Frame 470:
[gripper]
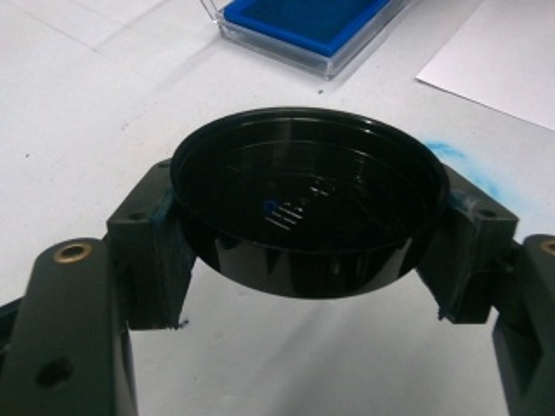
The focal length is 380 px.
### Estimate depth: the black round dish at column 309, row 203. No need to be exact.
It's roughly 11 centimeters from the lens.

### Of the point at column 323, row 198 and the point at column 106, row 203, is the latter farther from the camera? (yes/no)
Yes

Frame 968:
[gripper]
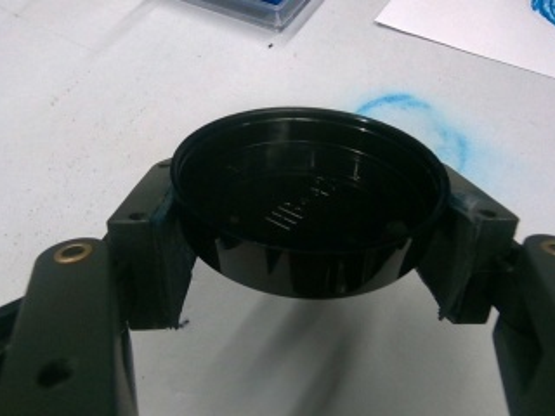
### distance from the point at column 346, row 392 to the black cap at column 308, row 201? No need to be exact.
roughly 6 centimeters

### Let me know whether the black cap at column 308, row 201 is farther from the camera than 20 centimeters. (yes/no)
No

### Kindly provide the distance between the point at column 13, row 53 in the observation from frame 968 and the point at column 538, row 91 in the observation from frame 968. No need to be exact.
About 27 centimeters, straight-line.

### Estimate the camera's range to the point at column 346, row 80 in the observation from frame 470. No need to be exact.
Its depth is about 21 centimeters.

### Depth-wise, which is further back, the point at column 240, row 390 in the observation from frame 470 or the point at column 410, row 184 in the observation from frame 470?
I'd go with the point at column 240, row 390 in the observation from frame 470.

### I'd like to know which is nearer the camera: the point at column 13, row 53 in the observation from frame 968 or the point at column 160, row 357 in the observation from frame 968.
The point at column 160, row 357 in the observation from frame 968 is nearer the lens.

